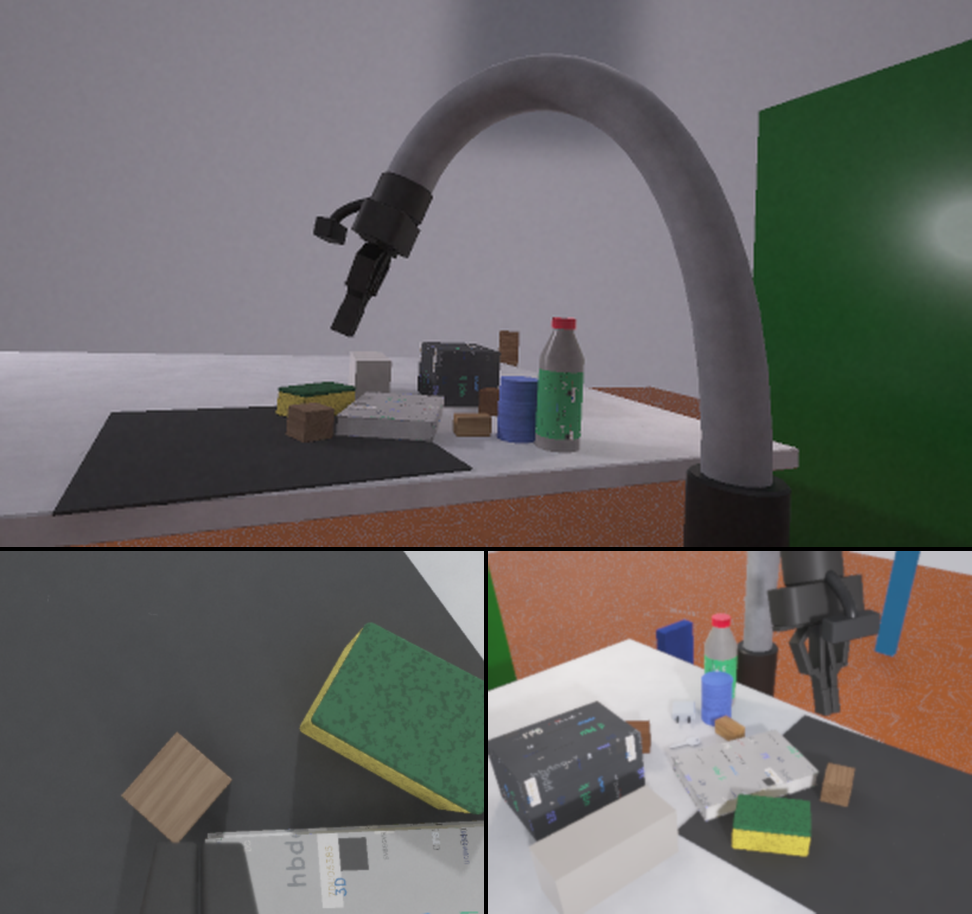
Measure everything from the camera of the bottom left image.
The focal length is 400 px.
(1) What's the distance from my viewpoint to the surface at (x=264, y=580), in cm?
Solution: Approximately 24.4 centimeters.
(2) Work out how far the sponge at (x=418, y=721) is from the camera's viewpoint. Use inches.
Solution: Around 7.8 inches.
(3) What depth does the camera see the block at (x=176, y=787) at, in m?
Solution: About 0.193 meters from the camera.
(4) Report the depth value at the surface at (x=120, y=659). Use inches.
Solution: Around 9.3 inches.
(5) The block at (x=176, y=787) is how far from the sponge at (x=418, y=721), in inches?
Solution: I'd say 4.7 inches.
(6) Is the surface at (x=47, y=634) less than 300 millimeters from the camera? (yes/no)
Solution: yes
